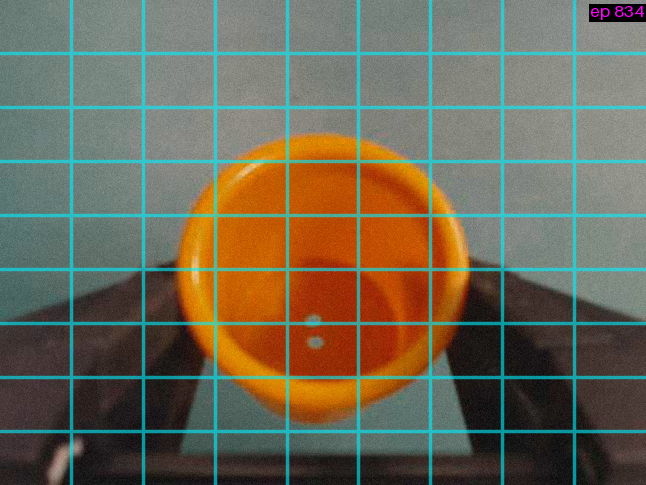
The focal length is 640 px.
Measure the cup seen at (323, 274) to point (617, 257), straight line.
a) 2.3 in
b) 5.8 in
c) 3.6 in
b

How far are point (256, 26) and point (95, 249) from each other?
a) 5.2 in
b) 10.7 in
a

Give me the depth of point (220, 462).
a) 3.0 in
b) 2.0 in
a

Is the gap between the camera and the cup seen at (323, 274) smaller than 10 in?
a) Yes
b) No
a

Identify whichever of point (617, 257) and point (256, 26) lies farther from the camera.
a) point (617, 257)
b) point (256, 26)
b

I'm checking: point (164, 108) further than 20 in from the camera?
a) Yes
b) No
b

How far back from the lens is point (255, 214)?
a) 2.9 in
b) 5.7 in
b

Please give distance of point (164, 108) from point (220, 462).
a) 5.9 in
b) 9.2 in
b

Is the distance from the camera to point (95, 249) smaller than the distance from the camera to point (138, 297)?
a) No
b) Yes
a

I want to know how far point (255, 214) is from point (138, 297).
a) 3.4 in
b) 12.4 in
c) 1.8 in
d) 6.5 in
c

